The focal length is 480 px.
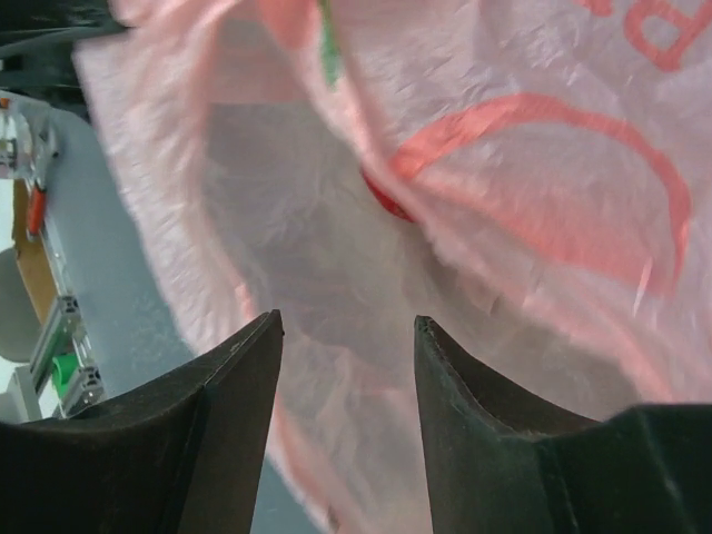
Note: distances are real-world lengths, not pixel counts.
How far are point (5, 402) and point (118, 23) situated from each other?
0.944m

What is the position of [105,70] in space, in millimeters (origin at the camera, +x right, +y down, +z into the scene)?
(-85, -66, 163)

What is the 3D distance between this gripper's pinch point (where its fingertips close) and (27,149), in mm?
891

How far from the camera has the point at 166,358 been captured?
544mm

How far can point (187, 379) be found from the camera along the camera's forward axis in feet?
0.304

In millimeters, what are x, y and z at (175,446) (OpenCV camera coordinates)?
(-25, 25, 68)

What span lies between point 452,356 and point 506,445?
0.180 ft

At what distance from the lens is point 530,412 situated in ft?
0.244

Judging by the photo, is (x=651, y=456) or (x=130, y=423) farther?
(x=130, y=423)

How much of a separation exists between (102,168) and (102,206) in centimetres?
4.9

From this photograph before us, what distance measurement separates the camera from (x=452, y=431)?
0.266 feet

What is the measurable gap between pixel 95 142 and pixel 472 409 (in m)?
0.690

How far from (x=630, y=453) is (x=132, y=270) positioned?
62.3 cm

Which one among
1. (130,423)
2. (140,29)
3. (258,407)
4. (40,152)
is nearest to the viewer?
(130,423)

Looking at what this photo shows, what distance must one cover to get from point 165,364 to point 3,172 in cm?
55.1

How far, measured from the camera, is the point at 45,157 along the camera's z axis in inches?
29.34

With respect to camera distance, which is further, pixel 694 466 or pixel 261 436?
pixel 261 436

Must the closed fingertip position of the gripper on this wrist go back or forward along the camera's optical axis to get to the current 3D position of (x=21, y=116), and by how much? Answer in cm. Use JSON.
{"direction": "forward", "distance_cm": 67.6}

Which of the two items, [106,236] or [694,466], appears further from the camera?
[106,236]

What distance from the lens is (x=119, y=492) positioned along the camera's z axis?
5.5 cm

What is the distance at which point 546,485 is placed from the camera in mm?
47

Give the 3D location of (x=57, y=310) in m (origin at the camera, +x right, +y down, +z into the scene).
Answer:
(-0.463, 0.068, 0.750)

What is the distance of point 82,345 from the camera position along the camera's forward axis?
733mm

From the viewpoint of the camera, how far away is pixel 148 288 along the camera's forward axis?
560 mm

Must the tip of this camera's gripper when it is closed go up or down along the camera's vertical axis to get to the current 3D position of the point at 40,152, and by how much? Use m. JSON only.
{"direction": "up", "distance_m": 0.198}

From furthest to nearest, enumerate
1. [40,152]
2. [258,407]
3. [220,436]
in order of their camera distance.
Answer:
[40,152] > [258,407] > [220,436]

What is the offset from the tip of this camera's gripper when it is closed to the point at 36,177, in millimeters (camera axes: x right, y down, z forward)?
(-521, -165, 642)
